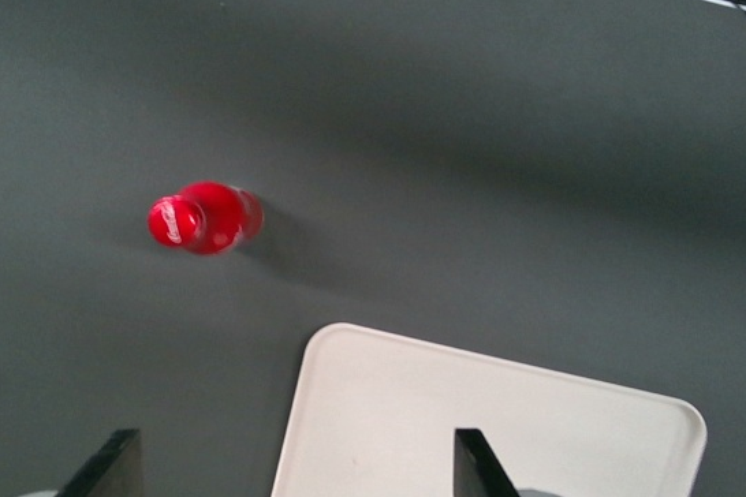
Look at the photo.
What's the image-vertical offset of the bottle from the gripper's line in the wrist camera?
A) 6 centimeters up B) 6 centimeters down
A
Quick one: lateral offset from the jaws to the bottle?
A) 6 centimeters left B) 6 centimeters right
A
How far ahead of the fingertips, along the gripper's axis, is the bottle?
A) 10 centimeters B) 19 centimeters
B
